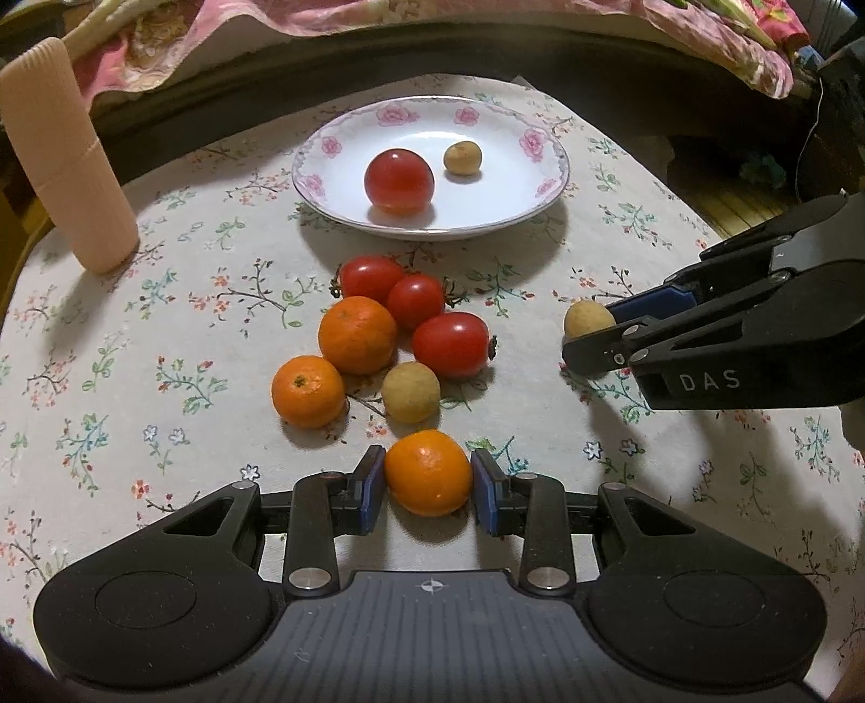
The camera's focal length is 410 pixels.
Q1. What's the minimum gripper opening that fits around the small orange at (427, 472)?
A1. 30 mm.

Q2. Between the small orange at (427, 472) and the small tan longan at (464, 157), how far is it?
A2. 216 mm.

Q3. the depth at the small tan longan at (464, 157)?
A3. 253 mm.

